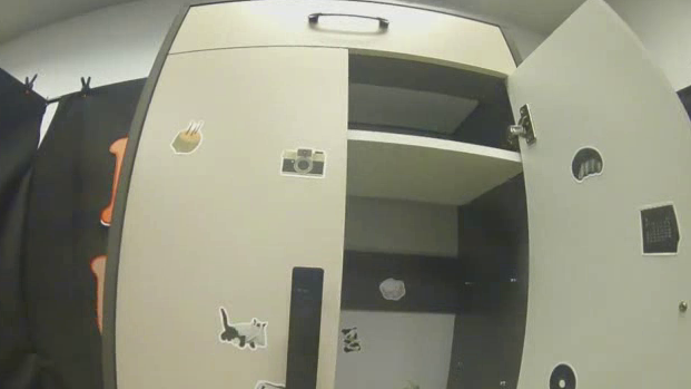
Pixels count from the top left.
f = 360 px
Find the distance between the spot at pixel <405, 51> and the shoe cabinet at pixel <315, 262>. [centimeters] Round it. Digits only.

36

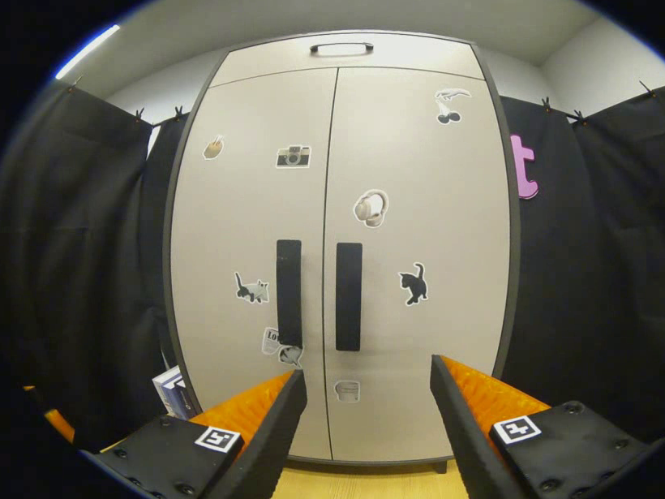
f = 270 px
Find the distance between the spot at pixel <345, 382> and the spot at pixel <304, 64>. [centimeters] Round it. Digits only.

62

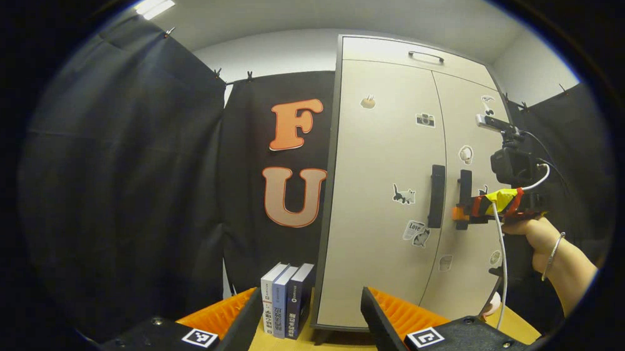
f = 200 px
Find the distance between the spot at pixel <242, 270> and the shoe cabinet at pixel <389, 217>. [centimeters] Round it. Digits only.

96

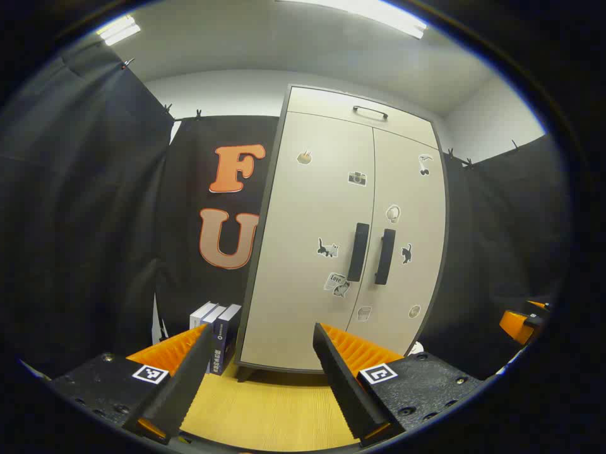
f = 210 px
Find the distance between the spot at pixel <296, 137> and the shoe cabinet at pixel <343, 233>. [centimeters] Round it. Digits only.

31

